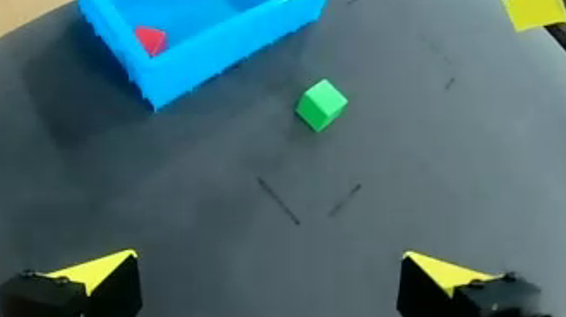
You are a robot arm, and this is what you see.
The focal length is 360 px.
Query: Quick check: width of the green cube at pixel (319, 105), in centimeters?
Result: 4 cm
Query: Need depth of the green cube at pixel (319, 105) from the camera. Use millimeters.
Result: 306 mm
